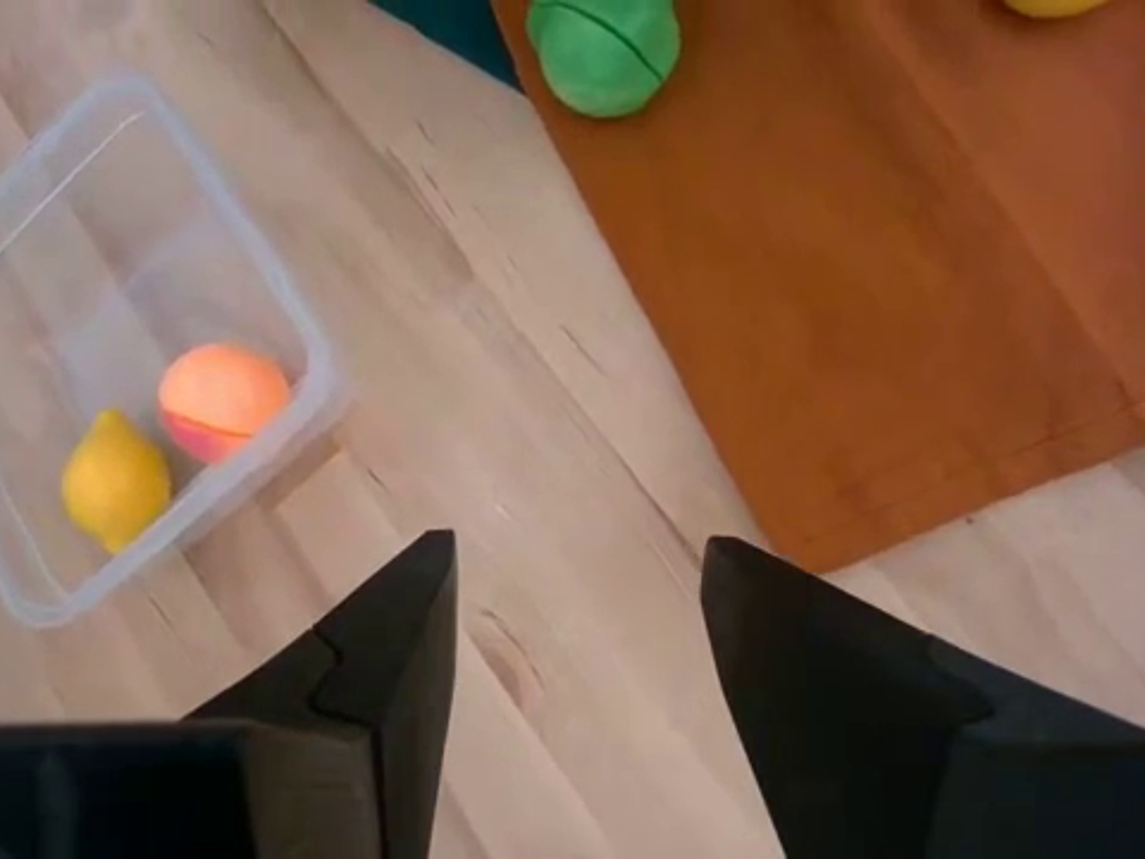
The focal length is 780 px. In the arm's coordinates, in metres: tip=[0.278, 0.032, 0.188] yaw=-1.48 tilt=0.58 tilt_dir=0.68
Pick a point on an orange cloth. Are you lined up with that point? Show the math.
Orange cloth: pixel (926, 189)
Spot straight below the gripper: (698, 543)
Offset right in the picture ≈ 0.081 m
Offset up in the picture ≈ 0.123 m
Picture right, in the arm's axes = (cos(yaw), sin(yaw)) = (cos(-1.48), sin(-1.48)) = (0.091, -0.996)
Picture up, in the arm's axes = (-sin(yaw), cos(yaw)) = (0.996, 0.091)
Move = offset right × picture right + offset up × picture up = 0.081 × (0.091, -0.996) + 0.123 × (0.996, 0.091) = (0.130, -0.069) m
New position = tip + move = (0.278, 0.032) + (0.130, -0.069) = (0.408, -0.037) m
Length of the move = √(0.130² + (-0.069)²) = 0.147 m
Lined up (within 0.02 m)? 0.147 ≥ 0.02, so no
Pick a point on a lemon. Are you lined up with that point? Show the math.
Lemon: pixel (115, 480)
Spot straight below the gripper: (698, 543)
Offset right in the picture ≈ -0.232 m
Offset up in the picture ≈ 0.024 m
Picture right, in the arm's axes = (cos(yaw), sin(yaw)) = (cos(-1.48), sin(-1.48)) = (0.091, -0.996)
Picture up, in the arm's axes = (-sin(yaw), cos(yaw)) = (0.996, 0.091)
Move = offset right × picture right + offset up × picture up = -0.232 × (0.091, -0.996) + 0.024 × (0.996, 0.091) = (0.003, 0.233) m
New position = tip + move = (0.278, 0.032) + (0.003, 0.233) = (0.281, 0.265) m
Length of the move = √(0.003² + 0.233²) = 0.233 m
Lined up (within 0.02 m)? 0.233 ≥ 0.02, so no
